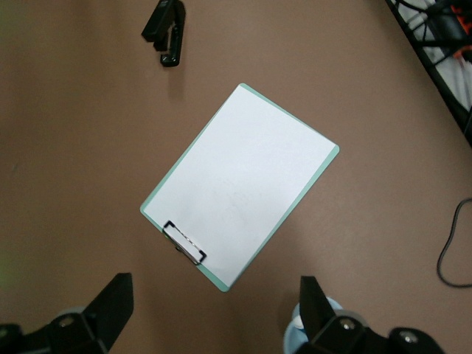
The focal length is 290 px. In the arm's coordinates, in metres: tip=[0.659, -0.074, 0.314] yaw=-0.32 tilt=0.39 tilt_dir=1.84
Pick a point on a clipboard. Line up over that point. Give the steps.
Clipboard: at (256, 158)
Where the gripper would land: (274, 253)
Gap right in the picture ≈ -0.024 m
Gap up in the picture ≈ 0.162 m
Picture right, in the arm's axes = (cos(yaw), sin(yaw)) = (cos(-0.32), sin(-0.32)) = (0.949, -0.315)
Picture up, in the arm's axes = (-sin(yaw), cos(yaw)) = (0.315, 0.949)
Move = gap right · picture right + gap up · picture up = -0.024 · (0.949, -0.315) + 0.162 · (0.315, 0.949) = (0.028, 0.161) m
Target = tip + move = (0.659, -0.074) + (0.028, 0.161) = (0.687, 0.087) m
Length of the move = √(0.028² + 0.161²) = 0.163 m
Lined up before the move (within 0.02 m)? 0.163 ≥ 0.02, so no
